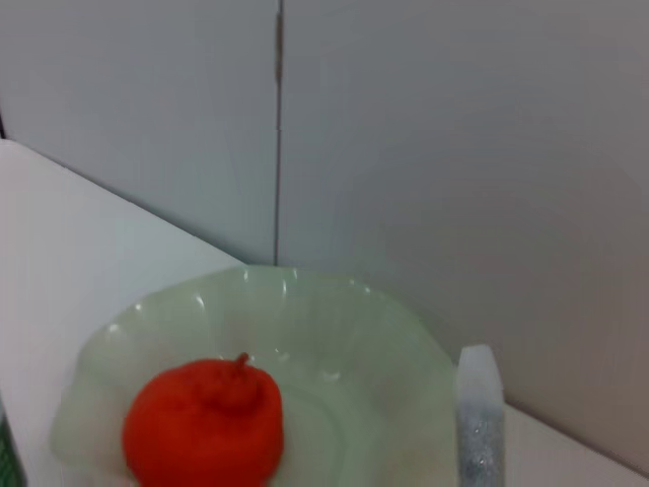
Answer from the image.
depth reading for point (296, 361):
0.423 m
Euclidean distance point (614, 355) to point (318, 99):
0.239 m
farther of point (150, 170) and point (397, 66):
point (150, 170)
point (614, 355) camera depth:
0.357 m
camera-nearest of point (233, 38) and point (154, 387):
point (154, 387)
